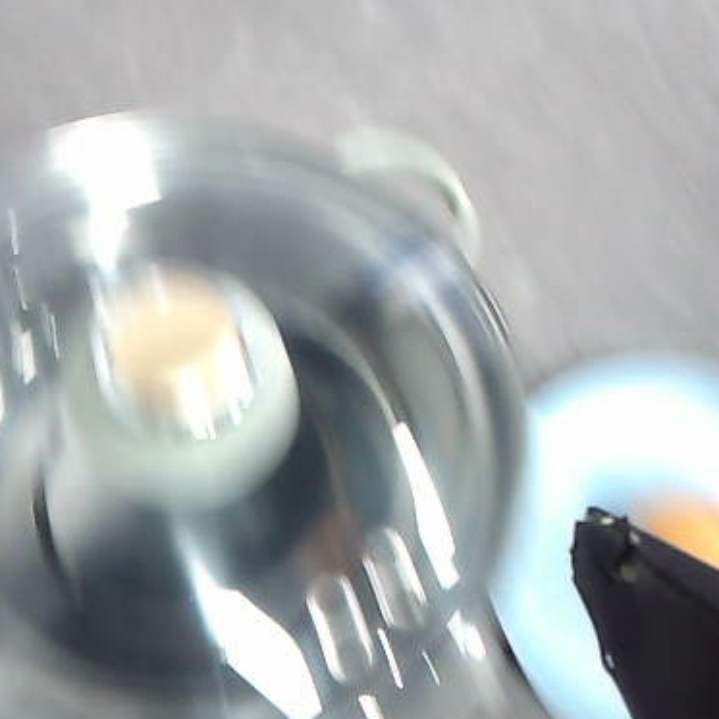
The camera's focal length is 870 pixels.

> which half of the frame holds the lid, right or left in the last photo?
left
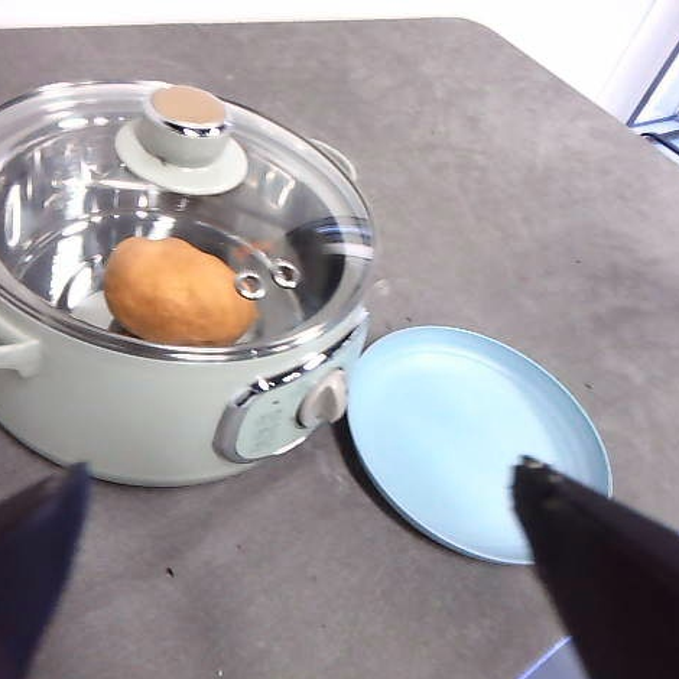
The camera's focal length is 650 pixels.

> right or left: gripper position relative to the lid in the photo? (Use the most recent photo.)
right
